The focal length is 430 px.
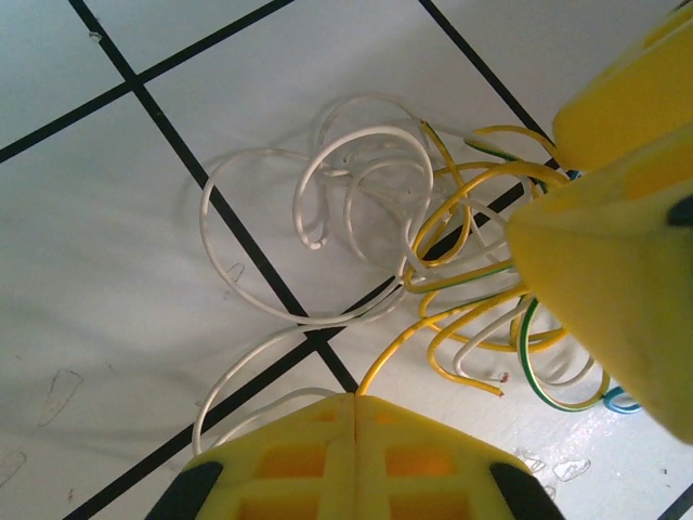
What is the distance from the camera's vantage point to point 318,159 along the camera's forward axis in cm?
12.1

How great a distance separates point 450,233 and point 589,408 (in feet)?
0.217

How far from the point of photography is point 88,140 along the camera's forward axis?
0.428 feet

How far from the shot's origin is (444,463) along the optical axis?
0.231 feet

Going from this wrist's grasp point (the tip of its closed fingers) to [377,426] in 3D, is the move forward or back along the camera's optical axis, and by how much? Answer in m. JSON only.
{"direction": "back", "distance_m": 0.017}

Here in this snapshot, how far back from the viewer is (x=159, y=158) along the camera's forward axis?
0.430 ft

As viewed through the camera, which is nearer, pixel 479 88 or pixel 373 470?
pixel 373 470

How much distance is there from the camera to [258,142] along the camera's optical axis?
0.135 meters

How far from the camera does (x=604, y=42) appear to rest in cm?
15.3

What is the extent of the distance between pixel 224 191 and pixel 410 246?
0.059 m

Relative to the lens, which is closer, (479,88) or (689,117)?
(689,117)

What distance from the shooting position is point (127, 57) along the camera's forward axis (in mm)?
137

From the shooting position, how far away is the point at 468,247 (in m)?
0.133

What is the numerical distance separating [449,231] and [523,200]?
2.7 cm

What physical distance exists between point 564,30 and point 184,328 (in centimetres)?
16.4

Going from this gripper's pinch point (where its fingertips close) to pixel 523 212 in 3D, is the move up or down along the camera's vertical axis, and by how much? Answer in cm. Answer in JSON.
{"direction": "up", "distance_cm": 4.2}

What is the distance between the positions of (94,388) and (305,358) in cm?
5.8

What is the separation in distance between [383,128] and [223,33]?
67 mm

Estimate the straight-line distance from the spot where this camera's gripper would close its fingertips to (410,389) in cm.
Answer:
3.4

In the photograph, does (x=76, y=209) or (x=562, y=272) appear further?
(x=76, y=209)

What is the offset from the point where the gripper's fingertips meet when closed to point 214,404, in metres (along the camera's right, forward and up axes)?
(-0.037, 0.024, -0.005)

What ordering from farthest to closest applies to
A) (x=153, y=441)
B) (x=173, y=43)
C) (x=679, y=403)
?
(x=173, y=43), (x=153, y=441), (x=679, y=403)

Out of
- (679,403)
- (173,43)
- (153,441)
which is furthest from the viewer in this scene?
(173,43)

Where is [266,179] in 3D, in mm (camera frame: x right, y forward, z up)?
(-24, 132, 26)

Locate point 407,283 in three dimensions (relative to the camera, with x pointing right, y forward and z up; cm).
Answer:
(1.9, 12.6, -0.6)

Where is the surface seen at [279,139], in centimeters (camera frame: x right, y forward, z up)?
(-2.0, 13.5, 3.9)

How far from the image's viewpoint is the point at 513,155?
0.139 meters
